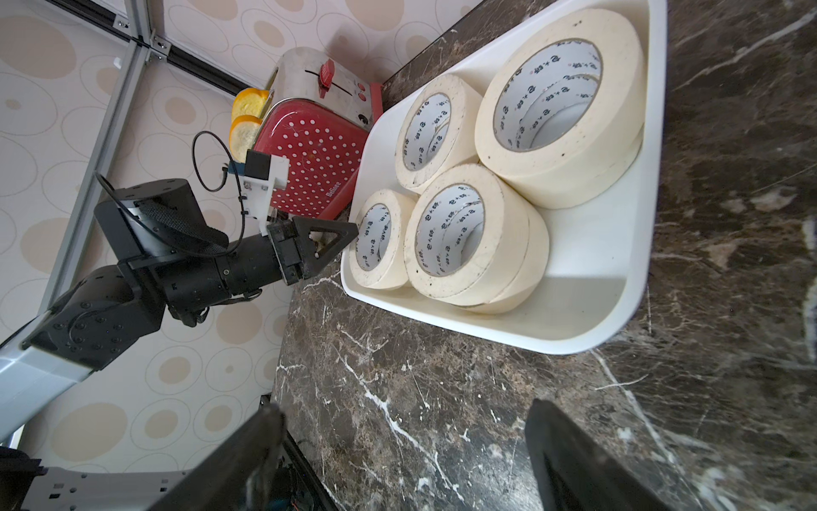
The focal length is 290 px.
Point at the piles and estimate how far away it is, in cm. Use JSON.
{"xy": [514, 252], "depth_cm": 21.9}
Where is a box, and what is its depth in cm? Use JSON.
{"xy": [587, 247], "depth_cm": 23.5}
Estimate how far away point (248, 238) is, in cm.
32.6
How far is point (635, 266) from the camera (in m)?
0.150
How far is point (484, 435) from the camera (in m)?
0.272
